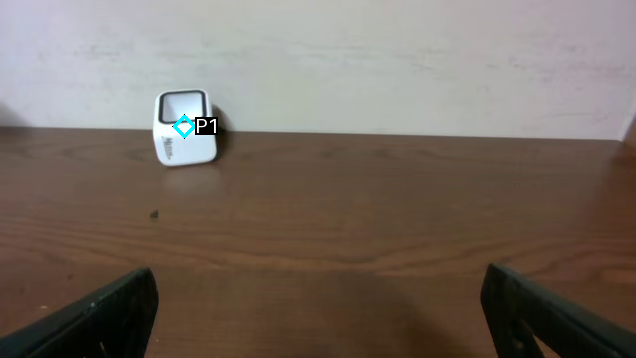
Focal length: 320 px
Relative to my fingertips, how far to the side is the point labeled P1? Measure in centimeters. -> Left by 19.6 centimeters
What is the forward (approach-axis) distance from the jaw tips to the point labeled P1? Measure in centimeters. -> About 39.0 centimeters
